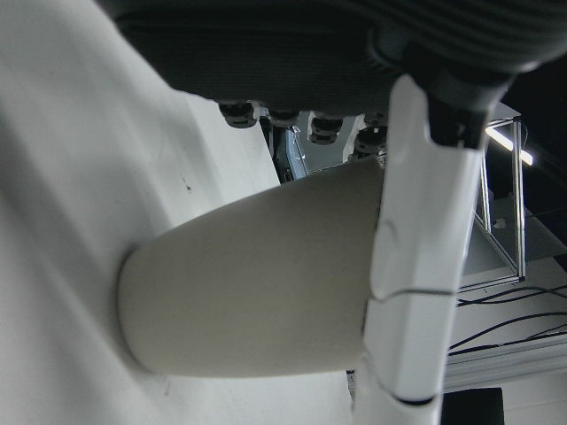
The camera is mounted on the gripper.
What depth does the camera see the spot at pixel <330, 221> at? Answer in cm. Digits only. 12.1
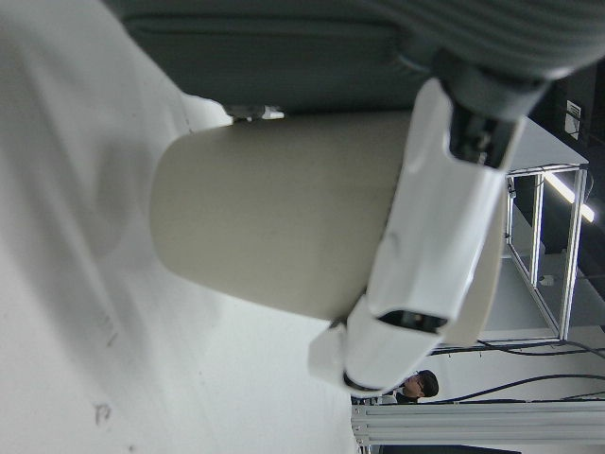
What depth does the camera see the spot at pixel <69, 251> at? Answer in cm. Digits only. 13.4
